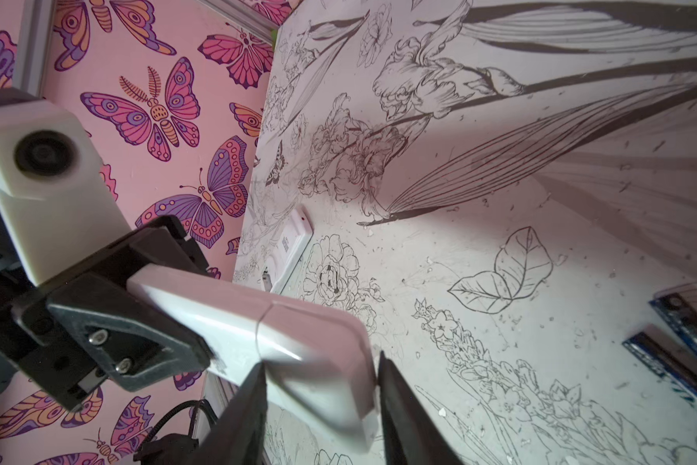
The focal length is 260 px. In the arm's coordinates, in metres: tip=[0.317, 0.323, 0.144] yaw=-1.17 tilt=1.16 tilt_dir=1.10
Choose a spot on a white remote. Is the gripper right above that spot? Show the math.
White remote: pixel (230, 310)
Where the gripper would land: (319, 376)
Offset right in the image ≈ -0.017 m
Offset up in the image ≈ 0.021 m
Image right, in the arm's axes = (cos(yaw), sin(yaw)) = (cos(-1.17), sin(-1.17)) = (0.390, -0.921)
Image up, in the arm's axes = (-sin(yaw), cos(yaw)) = (0.921, 0.390)
Move = offset right * image right + offset up * image up = -0.017 * (0.390, -0.921) + 0.021 * (0.921, 0.390) = (0.013, 0.024) m
Goal = tip + move = (0.317, 0.323) + (0.013, 0.024) = (0.330, 0.347) m
Length of the move = sqrt(0.013^2 + 0.024^2) = 0.027 m
Lined up (within 0.02 m)? 0.027 >= 0.02, so no
